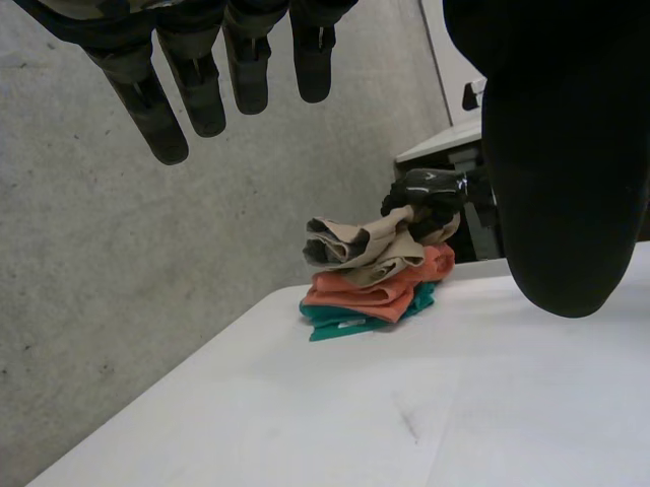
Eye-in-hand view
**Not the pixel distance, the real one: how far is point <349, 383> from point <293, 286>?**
58.8 centimetres

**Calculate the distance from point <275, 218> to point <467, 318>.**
62.8 centimetres

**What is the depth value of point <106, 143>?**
70.8 centimetres

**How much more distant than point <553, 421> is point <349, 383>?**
15.8 centimetres

